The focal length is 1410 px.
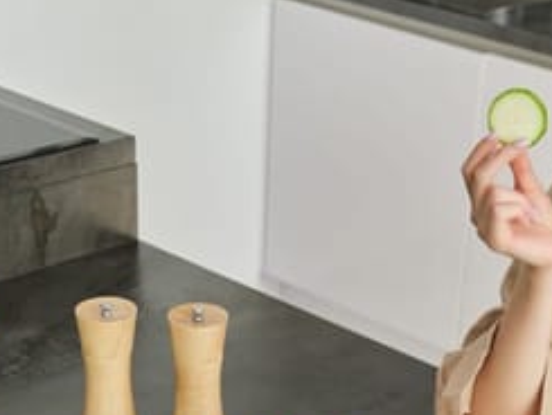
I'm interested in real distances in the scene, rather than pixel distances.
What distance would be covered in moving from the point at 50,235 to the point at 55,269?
40 mm

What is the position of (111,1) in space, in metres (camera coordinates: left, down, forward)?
(0.30, -0.39, 2.79)

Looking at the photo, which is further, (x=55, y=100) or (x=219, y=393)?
(x=55, y=100)

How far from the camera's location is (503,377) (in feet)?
4.10

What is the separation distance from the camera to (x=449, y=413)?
126cm

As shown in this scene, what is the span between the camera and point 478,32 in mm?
2743

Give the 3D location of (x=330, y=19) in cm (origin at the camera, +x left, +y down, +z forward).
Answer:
(-12, -40, 302)

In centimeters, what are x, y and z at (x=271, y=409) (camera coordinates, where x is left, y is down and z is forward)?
(0, 19, 138)

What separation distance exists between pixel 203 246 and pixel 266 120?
32 centimetres

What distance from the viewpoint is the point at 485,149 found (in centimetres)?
121

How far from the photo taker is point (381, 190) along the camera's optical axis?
3026mm

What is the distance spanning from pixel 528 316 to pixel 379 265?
182 cm

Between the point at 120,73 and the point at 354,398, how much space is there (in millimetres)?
1563

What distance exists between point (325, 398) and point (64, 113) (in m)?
0.66

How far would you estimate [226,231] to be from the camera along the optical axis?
323cm

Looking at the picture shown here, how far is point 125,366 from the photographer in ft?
4.14

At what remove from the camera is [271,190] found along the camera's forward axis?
3291 mm

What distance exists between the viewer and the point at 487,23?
2721 millimetres

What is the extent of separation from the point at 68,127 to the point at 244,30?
4.34 ft
